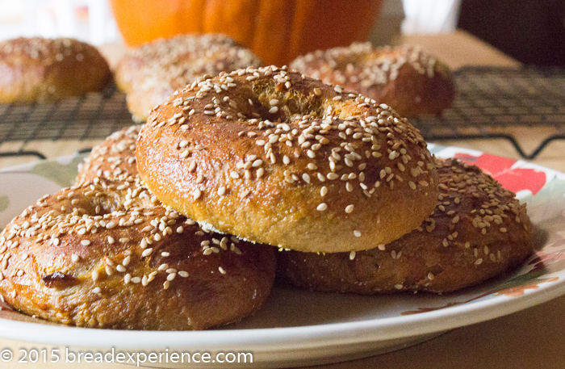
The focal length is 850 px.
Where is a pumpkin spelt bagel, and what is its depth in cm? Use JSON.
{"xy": [288, 163], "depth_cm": 27.3}
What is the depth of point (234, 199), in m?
0.272
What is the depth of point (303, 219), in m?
0.270
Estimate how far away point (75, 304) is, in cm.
26.9
